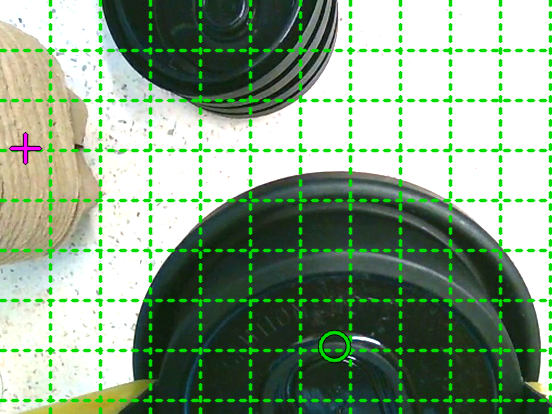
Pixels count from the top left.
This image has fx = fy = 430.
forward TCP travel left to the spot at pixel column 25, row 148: 3.5 inches.
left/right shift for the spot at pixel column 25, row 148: 4.7 inches left.
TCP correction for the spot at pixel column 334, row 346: 0.0 inches left, 0.8 inches up.
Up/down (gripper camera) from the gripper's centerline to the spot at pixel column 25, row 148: Up.
